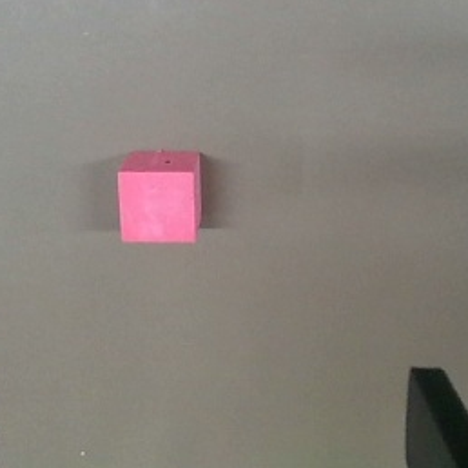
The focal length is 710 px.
**What's the pinkish-red cube's width?**
Approx. 64 millimetres

**Report the depth value at the pinkish-red cube.**
Approx. 550 millimetres

